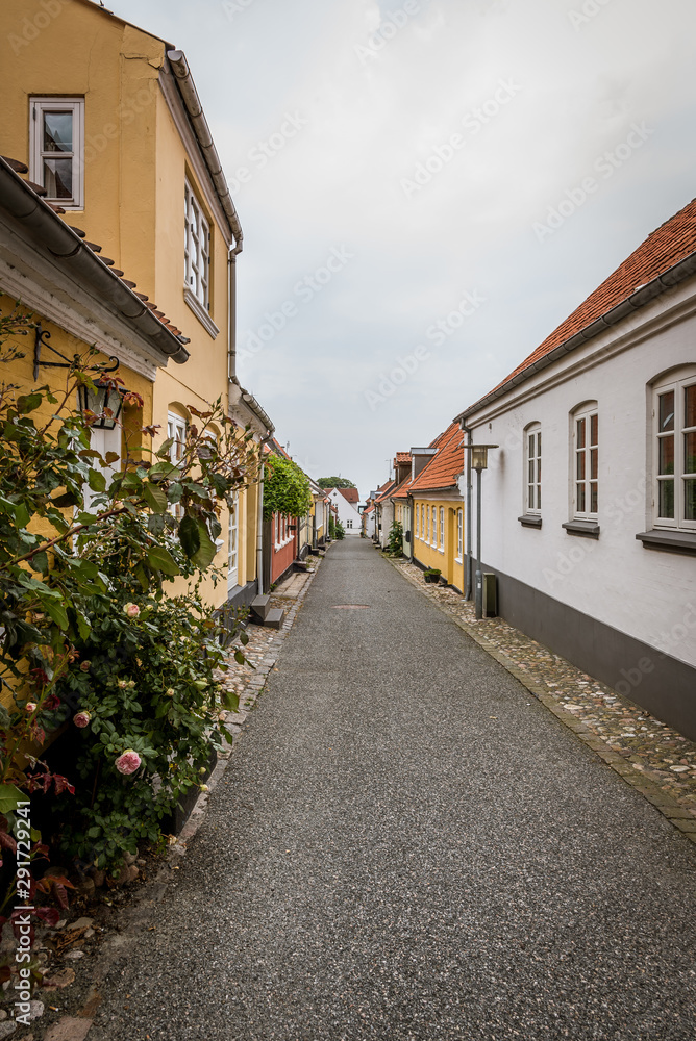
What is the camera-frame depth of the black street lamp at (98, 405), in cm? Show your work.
Opposite edges: (100, 385), (100, 429)
Physical span across the line of sight ≈ 28.3 cm
Span in the image = 429 − 385 = 44 px
Focal length ≈ 610 px
Distance = focal length × physical span ÷ span in the image = 610 × 28.3 ÷ 44 = 392.3 cm
